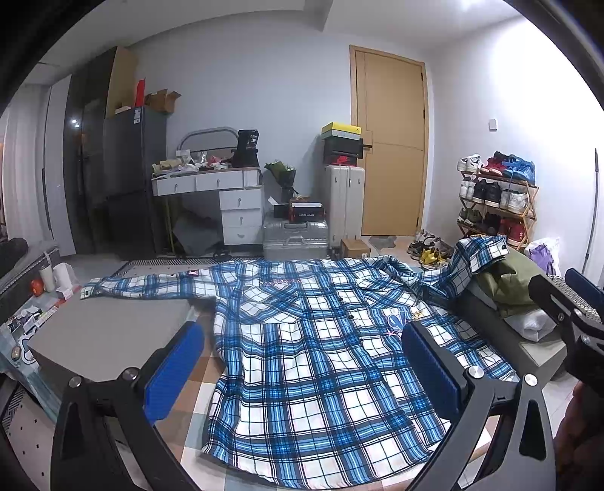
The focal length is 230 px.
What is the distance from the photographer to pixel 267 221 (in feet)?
5.060

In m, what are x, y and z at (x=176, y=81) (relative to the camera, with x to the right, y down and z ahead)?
(-1.218, -1.680, 1.488)

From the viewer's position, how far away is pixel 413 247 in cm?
183.0

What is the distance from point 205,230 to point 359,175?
4.092ft

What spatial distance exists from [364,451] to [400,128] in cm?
218.0

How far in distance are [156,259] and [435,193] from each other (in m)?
2.624

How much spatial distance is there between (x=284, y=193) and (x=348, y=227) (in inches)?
24.76

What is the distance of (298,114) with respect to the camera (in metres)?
1.689

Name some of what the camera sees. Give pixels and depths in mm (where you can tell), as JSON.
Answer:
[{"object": "white suitcase", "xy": [345, 203], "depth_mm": 1559}, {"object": "wooden door", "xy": [390, 151], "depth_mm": 1790}, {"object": "white desk", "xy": [211, 185], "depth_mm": 1538}, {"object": "shoe rack", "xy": [497, 199], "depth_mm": 957}, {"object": "grey platform", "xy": [106, 335]}]

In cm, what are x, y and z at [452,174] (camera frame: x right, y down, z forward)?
(131.4, -74.2, 166.3)

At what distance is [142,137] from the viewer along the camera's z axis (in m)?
1.337

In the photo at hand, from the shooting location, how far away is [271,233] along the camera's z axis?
1.472 meters

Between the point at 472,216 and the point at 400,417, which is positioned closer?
the point at 400,417

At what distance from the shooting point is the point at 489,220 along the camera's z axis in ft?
3.537

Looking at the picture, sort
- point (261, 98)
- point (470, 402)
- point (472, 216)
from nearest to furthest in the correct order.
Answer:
point (470, 402) < point (472, 216) < point (261, 98)

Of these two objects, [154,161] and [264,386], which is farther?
[154,161]

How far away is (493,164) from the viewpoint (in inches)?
37.47

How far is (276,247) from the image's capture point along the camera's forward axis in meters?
1.501
